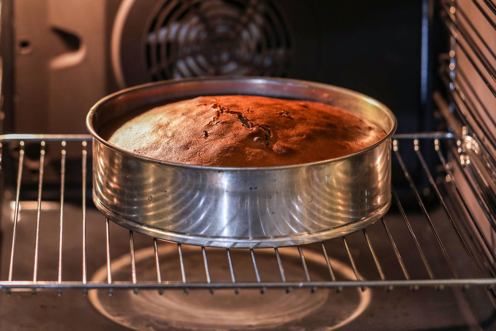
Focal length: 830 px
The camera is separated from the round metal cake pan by 614 mm.
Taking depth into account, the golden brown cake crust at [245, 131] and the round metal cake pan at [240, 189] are 86 mm apart.
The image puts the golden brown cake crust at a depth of 686 mm.
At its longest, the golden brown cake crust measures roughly 232 mm.
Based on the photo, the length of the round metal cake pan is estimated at 228 mm.
